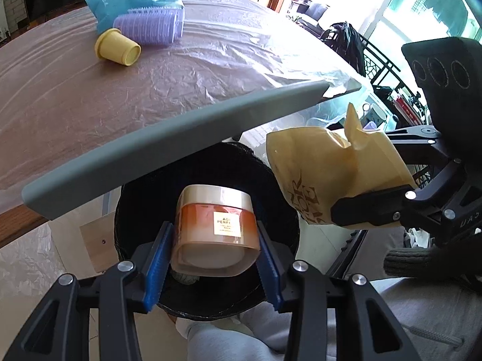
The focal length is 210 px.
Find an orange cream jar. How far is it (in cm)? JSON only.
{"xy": [216, 231], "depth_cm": 9.5}
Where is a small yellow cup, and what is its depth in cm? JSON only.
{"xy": [113, 46], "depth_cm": 15.3}
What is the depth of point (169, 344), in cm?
65.4
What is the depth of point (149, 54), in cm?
19.0
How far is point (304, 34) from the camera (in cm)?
32.3
